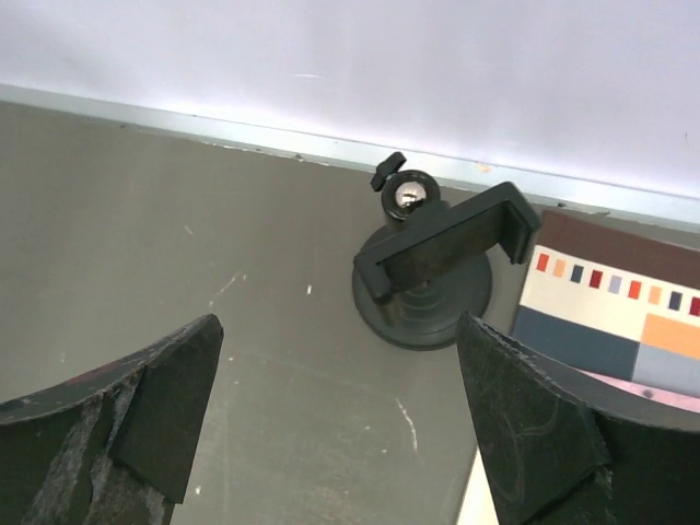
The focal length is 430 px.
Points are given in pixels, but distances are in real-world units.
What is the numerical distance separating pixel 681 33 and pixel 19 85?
2.124 ft

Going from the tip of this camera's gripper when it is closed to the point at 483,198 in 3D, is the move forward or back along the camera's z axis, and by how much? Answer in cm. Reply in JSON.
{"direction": "forward", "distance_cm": 2.2}

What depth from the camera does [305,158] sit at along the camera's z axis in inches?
16.19

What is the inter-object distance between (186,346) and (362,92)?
0.29 m

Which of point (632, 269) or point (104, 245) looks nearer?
point (632, 269)

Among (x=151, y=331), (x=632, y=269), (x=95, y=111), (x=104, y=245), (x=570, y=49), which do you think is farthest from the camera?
(x=95, y=111)

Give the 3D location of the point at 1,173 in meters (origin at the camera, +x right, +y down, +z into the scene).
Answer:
(-0.389, -0.103, 0.473)

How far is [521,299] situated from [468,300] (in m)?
0.04

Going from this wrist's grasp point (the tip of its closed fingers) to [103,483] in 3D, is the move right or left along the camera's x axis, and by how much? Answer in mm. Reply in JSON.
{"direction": "left", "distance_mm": 40}

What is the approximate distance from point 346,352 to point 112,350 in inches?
8.64

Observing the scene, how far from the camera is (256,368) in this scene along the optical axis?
36.4cm

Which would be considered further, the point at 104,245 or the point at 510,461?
the point at 104,245

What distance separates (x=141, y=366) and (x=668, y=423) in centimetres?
9.9

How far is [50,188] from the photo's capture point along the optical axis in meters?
0.45

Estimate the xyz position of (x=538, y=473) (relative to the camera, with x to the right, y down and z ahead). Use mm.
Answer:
(37, 41, 84)

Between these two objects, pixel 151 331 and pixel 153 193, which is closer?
pixel 151 331

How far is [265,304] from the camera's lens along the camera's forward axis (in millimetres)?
377

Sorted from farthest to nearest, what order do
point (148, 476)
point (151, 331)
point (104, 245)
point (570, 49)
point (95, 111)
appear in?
point (95, 111) → point (104, 245) → point (151, 331) → point (570, 49) → point (148, 476)

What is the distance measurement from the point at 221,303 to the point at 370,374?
14.8 cm

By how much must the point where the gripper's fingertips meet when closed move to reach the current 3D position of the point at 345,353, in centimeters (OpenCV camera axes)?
(0.0, 5.2, 20.5)

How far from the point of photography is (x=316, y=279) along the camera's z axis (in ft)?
1.23

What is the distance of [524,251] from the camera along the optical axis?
0.582ft

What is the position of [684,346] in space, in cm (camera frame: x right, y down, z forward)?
(24.5, 5.9, 31.0)

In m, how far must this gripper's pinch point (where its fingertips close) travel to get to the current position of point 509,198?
0.08

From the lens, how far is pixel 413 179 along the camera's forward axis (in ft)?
0.64

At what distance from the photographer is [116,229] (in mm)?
426

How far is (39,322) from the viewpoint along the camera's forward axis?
1.357 ft
